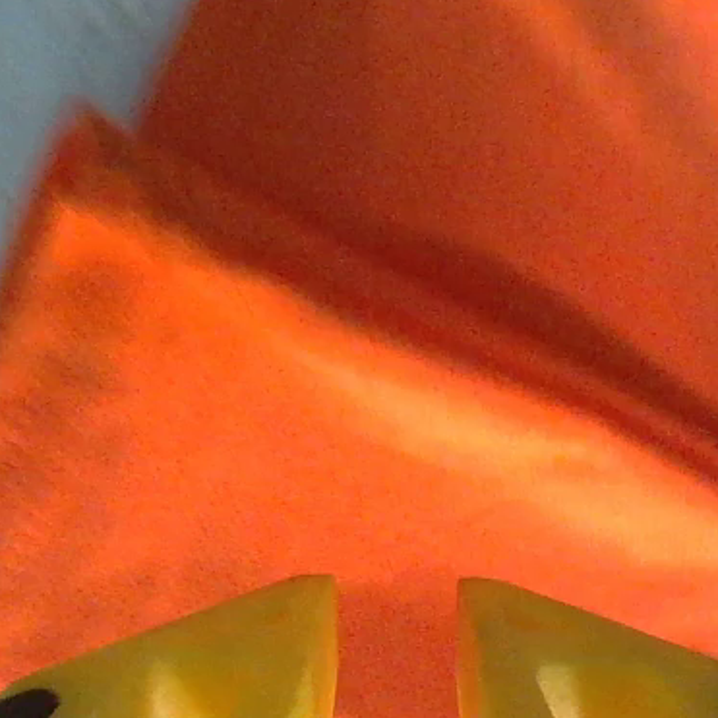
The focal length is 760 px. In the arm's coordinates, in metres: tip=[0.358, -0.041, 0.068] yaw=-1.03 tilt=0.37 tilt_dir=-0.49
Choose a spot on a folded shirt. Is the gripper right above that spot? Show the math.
Folded shirt: pixel (540, 264)
Going straight down, the gripper lands at: (304, 441)
Gap right in the picture ≈ 0.047 m
Gap up in the picture ≈ 0.031 m
Picture right, in the arm's axes = (cos(yaw), sin(yaw)) = (cos(-1.03), sin(-1.03)) = (0.515, -0.857)
Picture up, in the arm's axes = (-sin(yaw), cos(yaw)) = (0.857, 0.515)
Move = gap right * picture right + gap up * picture up = 0.047 * (0.515, -0.857) + 0.031 * (0.857, 0.515) = (0.051, -0.024) m
Goal = tip + move = (0.358, -0.041) + (0.051, -0.024) = (0.409, -0.065) m
Distance to move = sqrt(0.051^2 + (-0.024)^2) = 0.056 m
Lined up (within 0.02 m)? 0.056 >= 0.02, so no
